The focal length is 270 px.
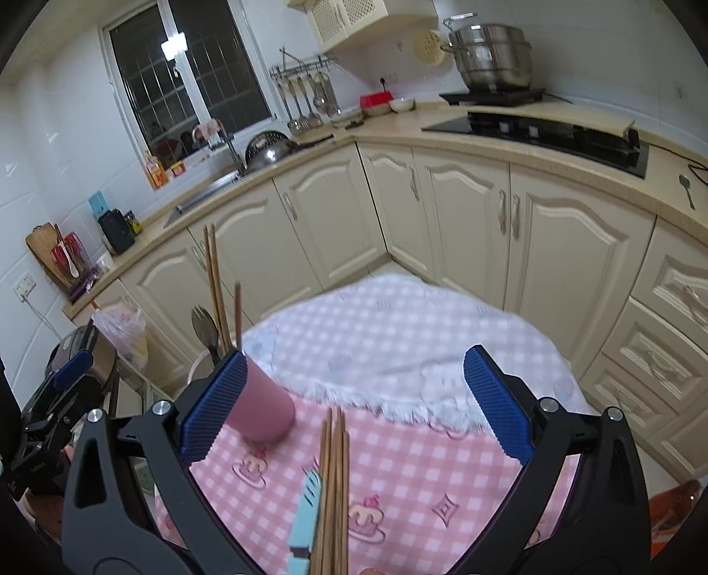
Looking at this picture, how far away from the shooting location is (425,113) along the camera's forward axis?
4.045ft

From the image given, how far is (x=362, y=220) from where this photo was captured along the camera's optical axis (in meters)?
1.425

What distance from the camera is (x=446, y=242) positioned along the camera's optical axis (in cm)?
103.7

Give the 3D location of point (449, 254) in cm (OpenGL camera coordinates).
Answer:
(37.5, 7.4, -105.7)

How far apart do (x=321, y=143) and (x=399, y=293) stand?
3.314 ft

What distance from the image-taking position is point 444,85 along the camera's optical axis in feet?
3.819

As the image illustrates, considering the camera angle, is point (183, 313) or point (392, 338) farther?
point (183, 313)

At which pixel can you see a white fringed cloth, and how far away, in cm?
[398,345], 33.6 cm

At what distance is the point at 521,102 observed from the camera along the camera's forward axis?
0.619 m

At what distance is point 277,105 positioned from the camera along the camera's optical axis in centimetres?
146.2

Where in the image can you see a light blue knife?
(305,518)

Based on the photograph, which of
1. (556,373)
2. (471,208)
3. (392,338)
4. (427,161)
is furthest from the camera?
(427,161)

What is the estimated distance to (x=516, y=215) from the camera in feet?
2.139

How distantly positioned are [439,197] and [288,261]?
30.30 inches

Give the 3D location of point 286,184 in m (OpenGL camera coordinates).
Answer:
(-0.310, 0.391, -1.143)

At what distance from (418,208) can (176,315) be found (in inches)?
48.33

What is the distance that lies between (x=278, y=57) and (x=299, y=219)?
1.120 m

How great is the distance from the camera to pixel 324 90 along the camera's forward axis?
1.501 meters

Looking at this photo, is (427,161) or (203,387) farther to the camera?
(427,161)
